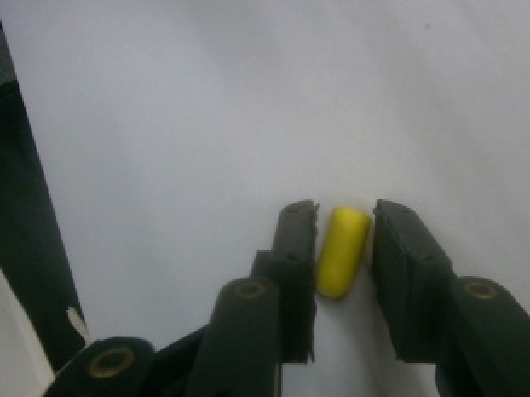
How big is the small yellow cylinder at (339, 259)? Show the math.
Physical size: about 2.5 cm
Edges: (330, 297), (354, 208)
Size in pixels = sqrt((354 - 330)^2 + (297 - 208)^2) = 92 px
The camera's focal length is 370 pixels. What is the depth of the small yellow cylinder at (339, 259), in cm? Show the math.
Depth = focal length * physical size / size in pixels = 370 * 2.5 / 92 = 10.1 cm
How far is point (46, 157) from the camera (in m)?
0.131
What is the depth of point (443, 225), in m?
0.115
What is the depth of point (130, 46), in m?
0.139
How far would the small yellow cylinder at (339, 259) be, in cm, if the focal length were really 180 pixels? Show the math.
Depth = focal length * physical size / size in pixels = 180 * 2.5 / 92 = 4.9 cm
